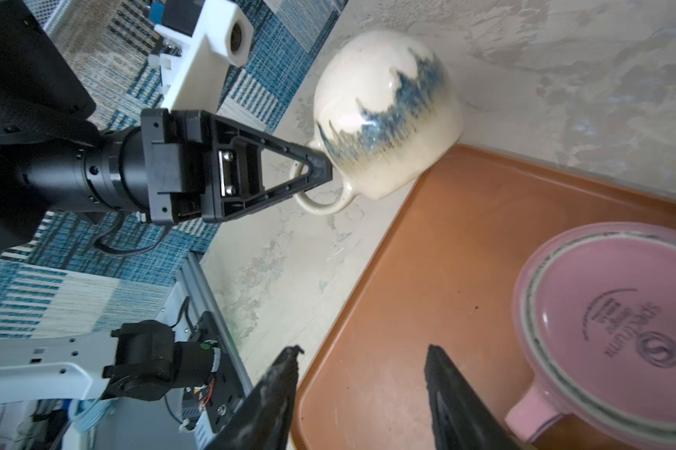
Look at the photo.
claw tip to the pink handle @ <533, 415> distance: 0.122 meters
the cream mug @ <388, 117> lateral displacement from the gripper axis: 0.017 meters to the right
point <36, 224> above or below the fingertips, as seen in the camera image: above
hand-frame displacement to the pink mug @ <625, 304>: 0.115 meters to the right; 0.004 meters up; 0.022 meters forward
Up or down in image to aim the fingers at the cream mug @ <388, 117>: up
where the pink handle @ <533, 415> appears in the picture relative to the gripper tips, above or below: below
